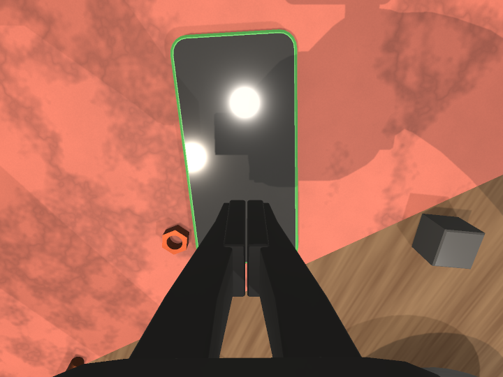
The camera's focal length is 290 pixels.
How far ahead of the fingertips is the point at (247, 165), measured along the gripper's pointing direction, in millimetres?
Something like 54mm.
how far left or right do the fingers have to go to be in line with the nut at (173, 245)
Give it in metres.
From here, 0.050m to the left.
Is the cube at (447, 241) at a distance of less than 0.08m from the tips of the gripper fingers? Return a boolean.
False
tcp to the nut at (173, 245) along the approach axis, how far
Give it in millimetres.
57mm more.
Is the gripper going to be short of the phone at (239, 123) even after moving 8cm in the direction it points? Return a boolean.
False
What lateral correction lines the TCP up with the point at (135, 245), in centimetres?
Best guess: 7.8cm to the left.
